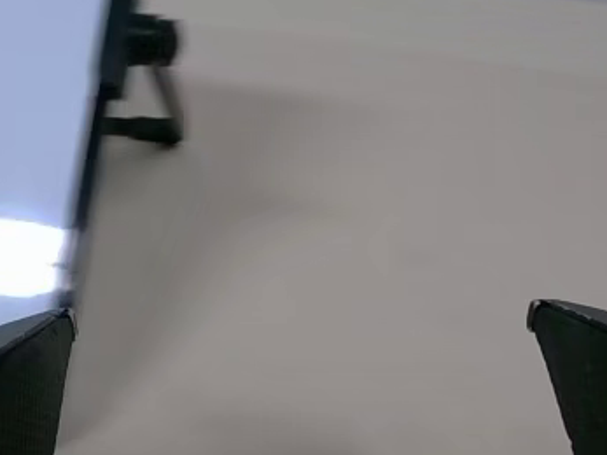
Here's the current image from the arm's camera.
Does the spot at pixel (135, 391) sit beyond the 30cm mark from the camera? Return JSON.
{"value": false}

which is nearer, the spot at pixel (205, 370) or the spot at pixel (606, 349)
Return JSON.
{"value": "spot at pixel (606, 349)"}

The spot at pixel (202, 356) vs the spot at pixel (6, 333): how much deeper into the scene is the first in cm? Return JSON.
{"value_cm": 12.2}

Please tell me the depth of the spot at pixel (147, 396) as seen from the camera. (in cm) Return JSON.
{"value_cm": 18.8}

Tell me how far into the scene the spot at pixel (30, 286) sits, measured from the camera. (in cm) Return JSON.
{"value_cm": 17.5}

